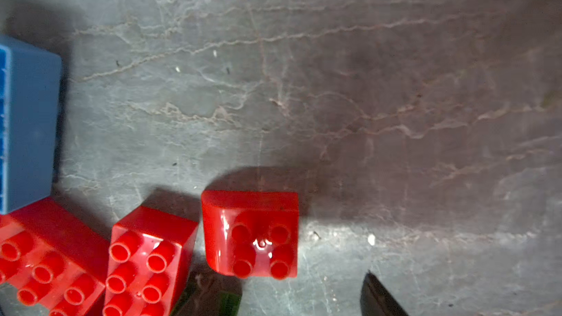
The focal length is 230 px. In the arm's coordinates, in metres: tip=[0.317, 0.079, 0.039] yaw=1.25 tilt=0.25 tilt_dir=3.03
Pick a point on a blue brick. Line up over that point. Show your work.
Blue brick: pixel (22, 175)
Where the gripper would land: (285, 279)
Error right in the image ≈ -0.111 m
Error up in the image ≈ 0.042 m
Image right, in the arm's axes = (cos(yaw), sin(yaw)) = (cos(1.25), sin(1.25)) = (0.315, 0.949)
Image up, in the arm's axes = (-sin(yaw), cos(yaw)) = (-0.949, 0.315)
Move = error right × image right + error up × image up = -0.111 × (0.315, 0.949) + 0.042 × (-0.949, 0.315) = (-0.075, -0.092) m
New position = tip + move = (0.317, 0.079) + (-0.075, -0.092) = (0.242, -0.013) m
Length of the move = √((-0.075)² + (-0.092)²) = 0.119 m
Already lined up (within 0.02 m)? 0.119 ≥ 0.02, so no
